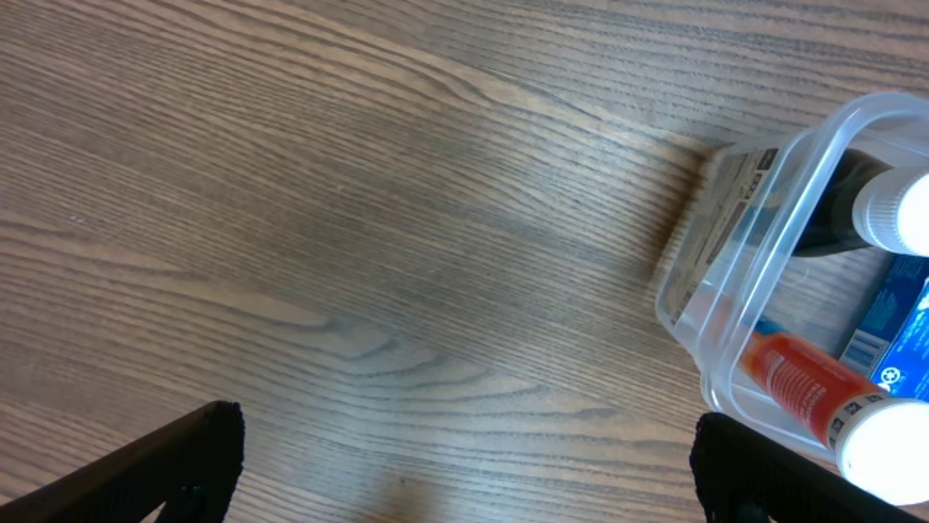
1. To get the tool pointing straight at the round white cap @ column 891, row 201, which way do I go and by how much? Use mm.
Right by 141 mm; up by 23 mm.
2. Is the blue box @ column 886, row 353 less than 430 mm from where the fingers end? (yes/no)
Yes.
3. What's the remaining forward stroke to the round white cap @ column 891, row 201? Use mm.
77 mm.
